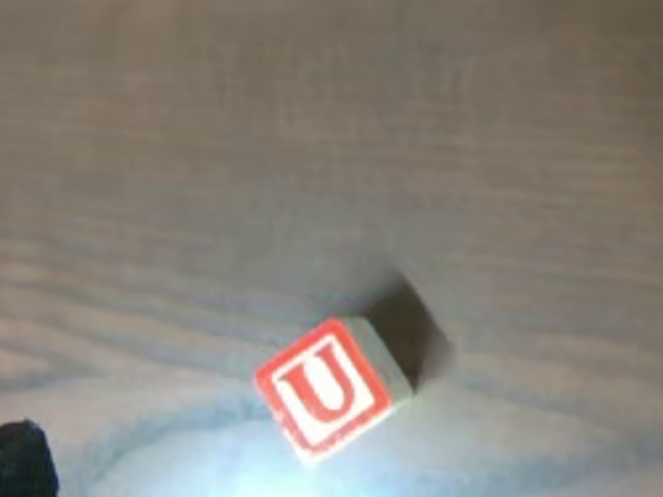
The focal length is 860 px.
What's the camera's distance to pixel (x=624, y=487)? About 247 mm.
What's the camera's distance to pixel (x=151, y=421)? About 295 mm.
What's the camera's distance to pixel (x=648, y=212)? About 250 mm.
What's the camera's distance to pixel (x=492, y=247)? About 264 mm.
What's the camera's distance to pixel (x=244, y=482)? About 284 mm.
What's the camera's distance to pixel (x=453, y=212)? About 269 mm.
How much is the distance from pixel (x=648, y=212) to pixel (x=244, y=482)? My estimate is 152 mm.
